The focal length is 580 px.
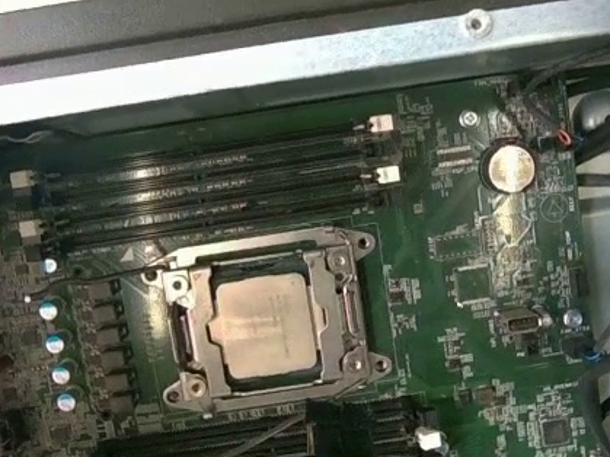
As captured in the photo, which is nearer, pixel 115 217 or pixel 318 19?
pixel 318 19

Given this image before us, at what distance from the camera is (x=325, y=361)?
255mm

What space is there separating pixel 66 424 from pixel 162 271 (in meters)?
0.086

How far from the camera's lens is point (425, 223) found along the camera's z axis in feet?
0.839

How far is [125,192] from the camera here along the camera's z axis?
252mm

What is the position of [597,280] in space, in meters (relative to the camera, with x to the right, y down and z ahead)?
(0.139, 0.025, 0.273)

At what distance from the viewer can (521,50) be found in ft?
0.343

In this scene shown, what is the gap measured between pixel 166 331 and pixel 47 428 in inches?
2.88

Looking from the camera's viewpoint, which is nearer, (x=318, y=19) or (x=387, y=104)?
(x=318, y=19)

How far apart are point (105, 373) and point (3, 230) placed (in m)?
0.078

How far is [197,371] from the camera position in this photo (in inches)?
10.20

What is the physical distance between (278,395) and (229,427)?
0.091ft

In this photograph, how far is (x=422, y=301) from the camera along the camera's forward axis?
0.260 meters

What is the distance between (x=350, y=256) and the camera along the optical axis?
9.92 inches

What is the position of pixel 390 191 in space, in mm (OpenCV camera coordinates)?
(38, -16, 253)

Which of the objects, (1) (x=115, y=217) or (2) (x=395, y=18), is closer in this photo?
(2) (x=395, y=18)

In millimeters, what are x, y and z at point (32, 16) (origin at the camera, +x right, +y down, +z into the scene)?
(-47, -36, 97)

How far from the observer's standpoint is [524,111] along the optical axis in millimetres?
250

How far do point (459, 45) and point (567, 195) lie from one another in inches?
7.08

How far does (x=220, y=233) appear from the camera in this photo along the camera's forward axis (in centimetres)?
25.4

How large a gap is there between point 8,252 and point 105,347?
0.061 m
